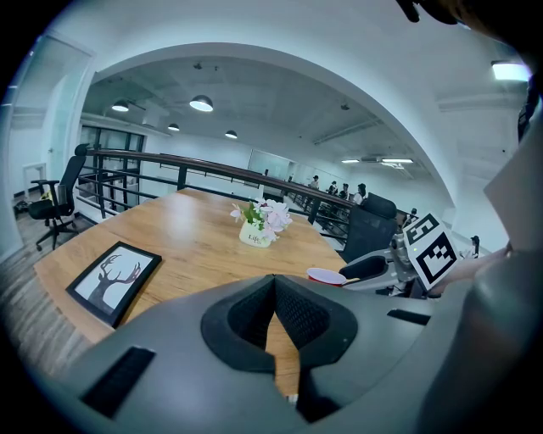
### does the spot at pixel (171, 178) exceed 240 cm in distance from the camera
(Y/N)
Y.

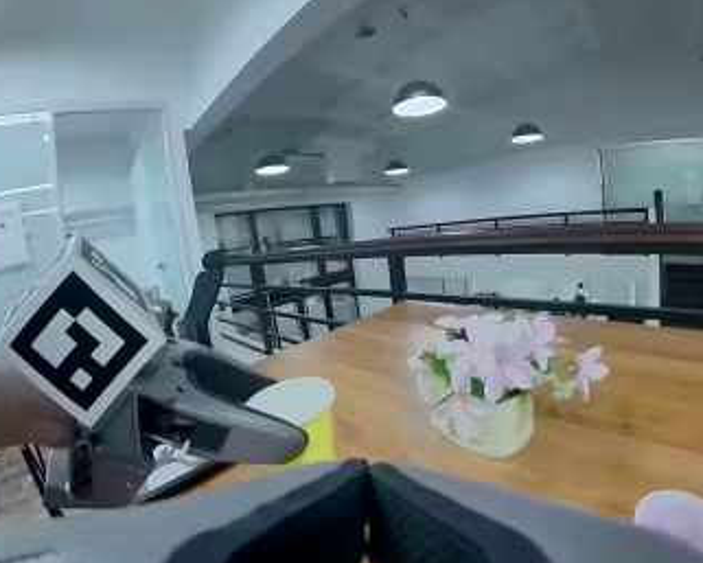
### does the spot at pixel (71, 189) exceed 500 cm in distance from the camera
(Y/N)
N.

